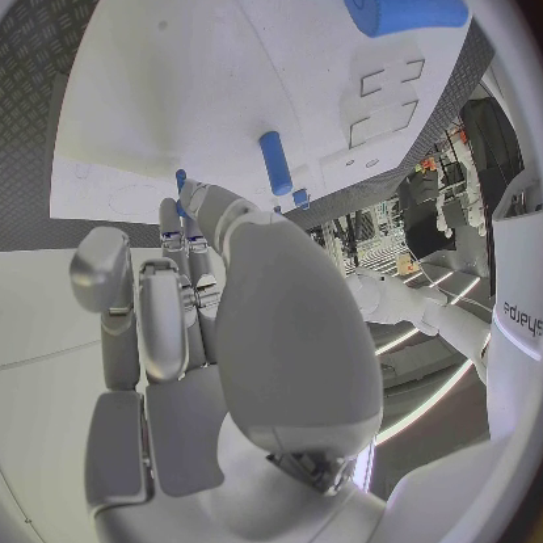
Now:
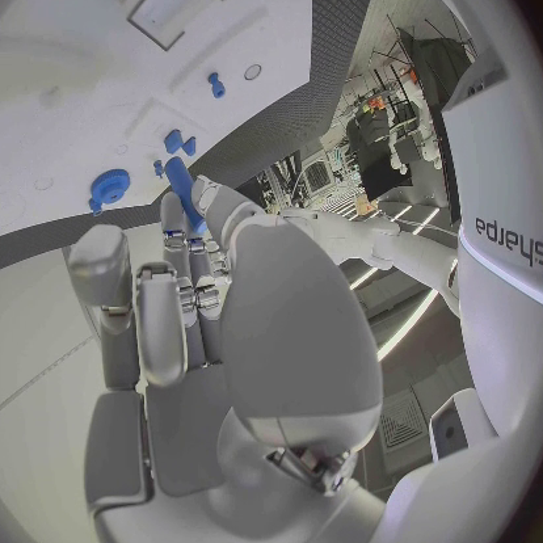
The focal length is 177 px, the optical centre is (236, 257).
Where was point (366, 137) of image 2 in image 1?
[416, 196]
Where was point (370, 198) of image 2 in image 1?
[413, 258]
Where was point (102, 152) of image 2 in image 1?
[248, 187]
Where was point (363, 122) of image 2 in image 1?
[415, 181]
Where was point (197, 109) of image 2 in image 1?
[326, 177]
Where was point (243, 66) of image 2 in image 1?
[369, 157]
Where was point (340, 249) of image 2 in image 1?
[398, 309]
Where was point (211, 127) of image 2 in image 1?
[323, 189]
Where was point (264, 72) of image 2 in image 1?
[377, 162]
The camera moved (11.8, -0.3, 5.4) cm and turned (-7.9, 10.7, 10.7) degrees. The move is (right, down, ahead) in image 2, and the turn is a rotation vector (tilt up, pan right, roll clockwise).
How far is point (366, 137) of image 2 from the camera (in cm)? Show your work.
Match in image 1: (416, 196)
Lens distortion: too large to triangulate
Estimated depth ≈ 123.9 cm
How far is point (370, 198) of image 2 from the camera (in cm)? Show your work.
Match in image 1: (413, 258)
Lens distortion: too large to triangulate
Estimated depth ≈ 216.6 cm
